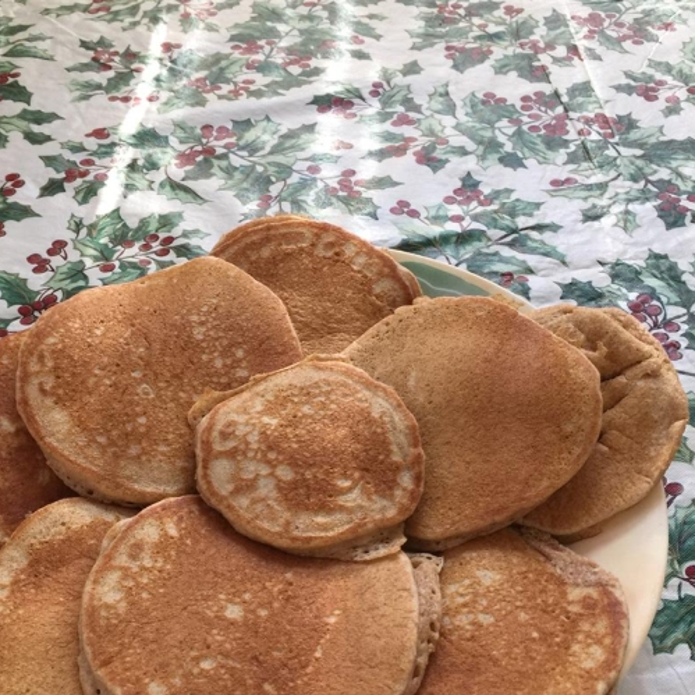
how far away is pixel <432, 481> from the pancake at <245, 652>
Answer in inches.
4 inches

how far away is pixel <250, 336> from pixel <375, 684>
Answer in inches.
7 inches

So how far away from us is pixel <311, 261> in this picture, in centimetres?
61 centimetres

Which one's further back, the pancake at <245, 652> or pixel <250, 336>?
pixel <250, 336>

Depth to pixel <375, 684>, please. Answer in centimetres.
48 centimetres

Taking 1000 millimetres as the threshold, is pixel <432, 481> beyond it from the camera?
nope

